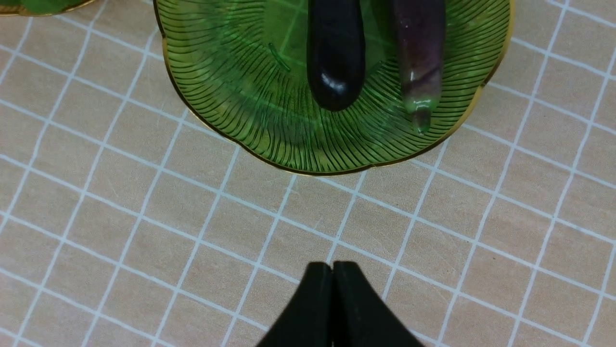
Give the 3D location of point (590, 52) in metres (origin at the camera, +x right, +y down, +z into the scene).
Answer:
(0.215, -0.102, 0.345)

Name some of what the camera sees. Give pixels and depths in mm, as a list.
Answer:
- green plate [231, 72]: 343 mm

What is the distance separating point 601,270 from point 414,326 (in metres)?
0.147

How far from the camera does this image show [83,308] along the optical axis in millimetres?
331

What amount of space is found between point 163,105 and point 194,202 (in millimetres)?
80

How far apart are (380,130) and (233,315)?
0.179 meters

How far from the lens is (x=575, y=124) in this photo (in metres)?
0.339

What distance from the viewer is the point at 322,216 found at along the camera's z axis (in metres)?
0.336

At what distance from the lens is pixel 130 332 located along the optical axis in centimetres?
32.9

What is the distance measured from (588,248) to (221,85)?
30.5cm

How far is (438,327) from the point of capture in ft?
1.073

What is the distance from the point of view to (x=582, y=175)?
1.102 ft

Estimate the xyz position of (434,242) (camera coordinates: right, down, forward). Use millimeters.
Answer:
(89, 47, 333)

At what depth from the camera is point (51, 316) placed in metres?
0.330

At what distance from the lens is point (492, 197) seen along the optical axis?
335mm
